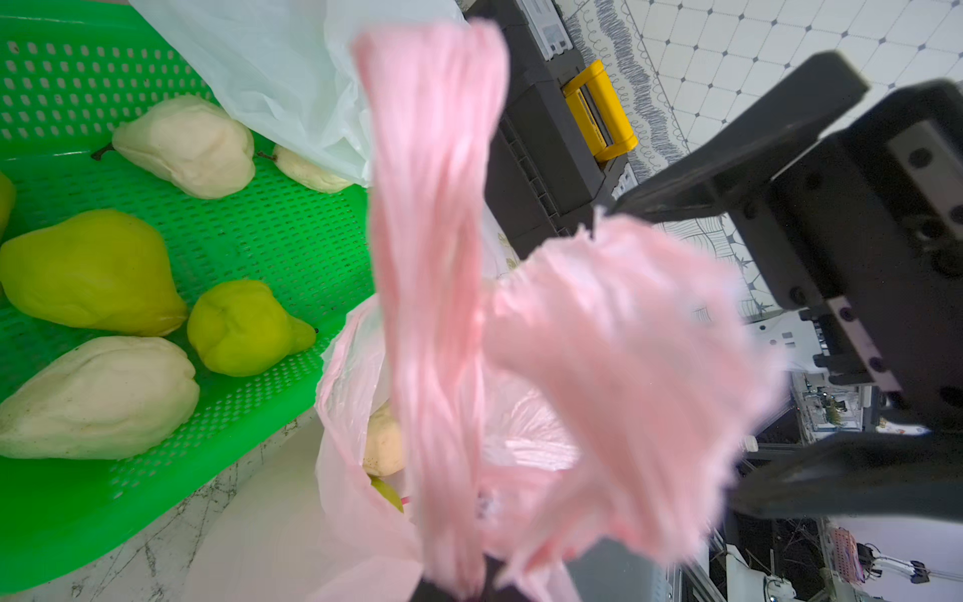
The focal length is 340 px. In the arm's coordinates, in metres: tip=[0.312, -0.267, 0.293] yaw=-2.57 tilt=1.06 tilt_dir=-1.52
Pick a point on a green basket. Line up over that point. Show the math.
Green basket: pixel (88, 65)
Where the gripper would land: (259, 455)
Error right in the image ≈ -0.157 m
Error up in the image ≈ 0.220 m
Image right, in the arm's axes = (cos(yaw), sin(yaw)) = (cos(-2.57), sin(-2.57)) = (-0.841, -0.541)
Image up, in the arm's axes = (-sin(yaw), cos(yaw)) = (0.541, -0.841)
Move = error right · image right + error up · image up = -0.157 · (-0.841, -0.541) + 0.220 · (0.541, -0.841) = (0.251, -0.100) m
Goal = tip + move = (0.312, -0.267) + (0.251, -0.100) = (0.563, -0.367) m
Distance to move = √(0.251² + (-0.100)²) = 0.270 m
Already lined up (within 0.02 m)? 0.270 ≥ 0.02, so no
